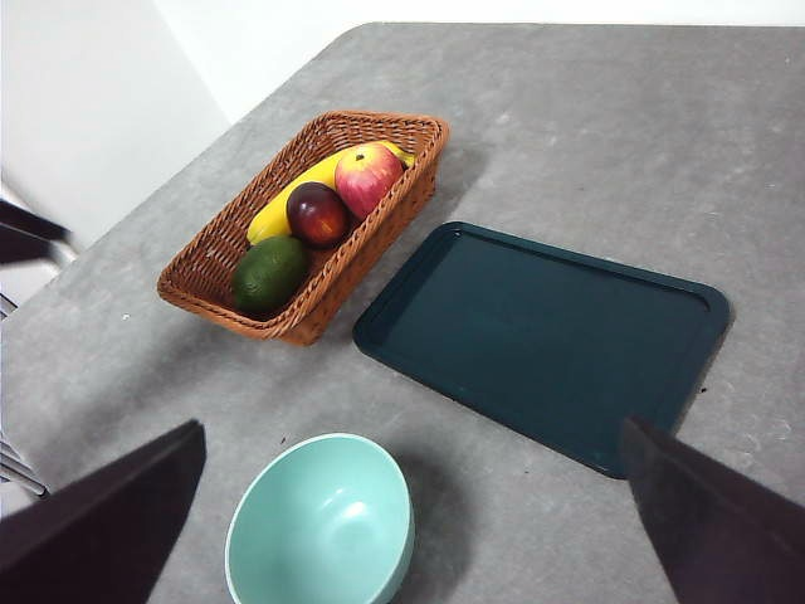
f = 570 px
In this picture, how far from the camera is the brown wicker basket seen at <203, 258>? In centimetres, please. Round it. 58 cm, roughly.
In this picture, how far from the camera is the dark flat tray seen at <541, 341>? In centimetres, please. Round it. 44 cm, roughly.
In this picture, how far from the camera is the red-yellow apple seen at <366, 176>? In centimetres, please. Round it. 54 cm, roughly.
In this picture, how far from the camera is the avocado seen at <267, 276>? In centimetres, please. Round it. 51 cm, roughly.
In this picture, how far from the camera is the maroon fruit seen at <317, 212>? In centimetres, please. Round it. 54 cm, roughly.
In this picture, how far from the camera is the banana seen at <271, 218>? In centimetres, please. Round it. 58 cm, roughly.
